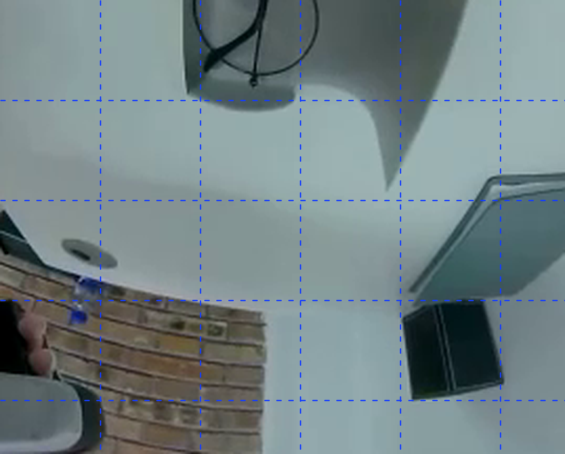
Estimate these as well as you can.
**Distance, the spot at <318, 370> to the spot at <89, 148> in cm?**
around 79.2 centimetres

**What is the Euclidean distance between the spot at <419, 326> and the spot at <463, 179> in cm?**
around 31.7 centimetres

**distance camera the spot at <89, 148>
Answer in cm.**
around 19.9 centimetres

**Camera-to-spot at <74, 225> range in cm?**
around 30.4 centimetres

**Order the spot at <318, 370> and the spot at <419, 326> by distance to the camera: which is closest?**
the spot at <419, 326>

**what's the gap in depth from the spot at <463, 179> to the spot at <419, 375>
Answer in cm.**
around 23.6 centimetres

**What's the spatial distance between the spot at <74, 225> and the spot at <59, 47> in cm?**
around 21.9 centimetres

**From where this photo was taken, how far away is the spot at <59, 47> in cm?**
around 12.9 centimetres

